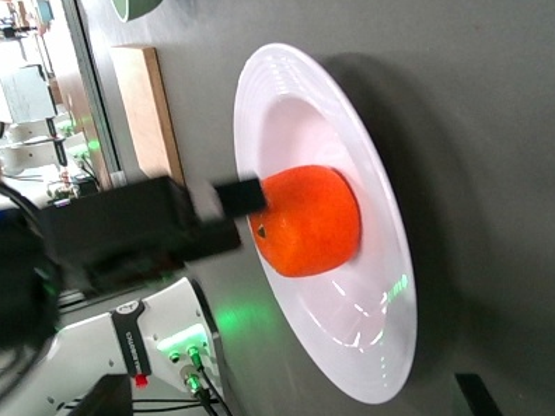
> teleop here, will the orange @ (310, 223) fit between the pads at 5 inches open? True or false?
True
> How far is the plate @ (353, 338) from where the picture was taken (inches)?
13.0 inches
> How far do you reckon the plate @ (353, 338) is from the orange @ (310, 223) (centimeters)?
8.1 centimeters
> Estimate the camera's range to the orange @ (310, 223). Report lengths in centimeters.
30.3 centimeters
